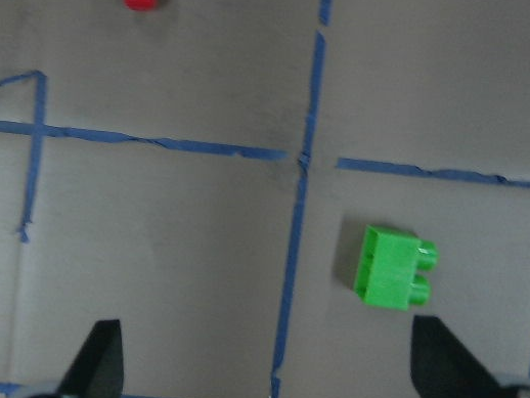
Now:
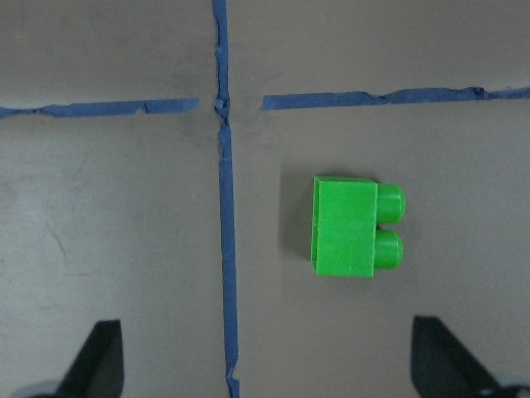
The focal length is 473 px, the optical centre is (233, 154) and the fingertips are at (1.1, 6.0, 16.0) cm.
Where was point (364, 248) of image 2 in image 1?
[402, 287]
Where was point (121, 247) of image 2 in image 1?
[201, 261]
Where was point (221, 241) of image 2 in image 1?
[285, 268]
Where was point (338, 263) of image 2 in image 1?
[382, 296]
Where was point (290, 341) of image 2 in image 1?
[327, 352]
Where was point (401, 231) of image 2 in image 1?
[431, 278]
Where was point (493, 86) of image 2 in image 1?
[511, 176]
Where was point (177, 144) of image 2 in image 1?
[263, 185]
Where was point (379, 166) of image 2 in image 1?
[418, 224]
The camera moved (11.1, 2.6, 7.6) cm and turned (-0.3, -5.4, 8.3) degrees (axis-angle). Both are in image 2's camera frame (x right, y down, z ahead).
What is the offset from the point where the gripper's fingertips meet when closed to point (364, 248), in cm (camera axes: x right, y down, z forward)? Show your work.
In image 1: (402, 287)
Lens distortion: small
Without the rotation = (402, 287) rotated by (0.3, 5.4, -8.3) degrees = (472, 260)
Shift in x = 472 - 364 = 108 px
Pixels from centre = 472 - 233 = 239 px
Depth = (focal length · move right - pixels from centre · move ahead) / shift = (473 · 11.1 - 239 · 7.6) / 108 = (5250.3 - 1816.4) / 108 = 3433.9 / 108 = 31.8 cm
Right of the camera = (x - centre x) · depth / focal length = (364 - 233) · 31.8 / 473 = 8.8 cm
Down from the camera = (y - centre y) · depth / focal length = (248 - 154) · 31.8 / 473 = 6.3 cm
From the fingertips = (right, down, depth) - fingertips = (8.8, 6.3, 31.8) - (1.1, 6.0, 16.0) = (7.7, 0.3, 15.8) cm
Between the fingers? no
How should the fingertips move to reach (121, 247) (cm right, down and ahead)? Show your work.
In image 1: (201, 261)
Lens distortion: small
Without the rotation = (201, 261) rotated by (0.3, 5.4, -8.3) degrees = (261, 259)
Shift in x = 261 - 121 = 140 px
Pixels from centre = 261 - 233 = 28 px
Depth = (focal length · move right - pixels from centre · move ahead) / shift = (473 · 11.1 - 28 · 7.6) / 140 = (5250.3 - 212.8) / 140 = 5037.5 / 140 = 36.0 cm
Right of the camera = (x - centre x) · depth / focal length = (121 - 233) · 36.0 / 473 = -8.5 cm
Down from the camera = (y - centre y) · depth / focal length = (247 - 154) · 36.0 / 473 = 7.1 cm
From the fingertips = (right, down, depth) - fingertips = (-8.5, 7.1, 36.0) - (1.1, 6.0, 16.0) = (-9.6, 1.1, 20.0) cm
Between the fingers? no
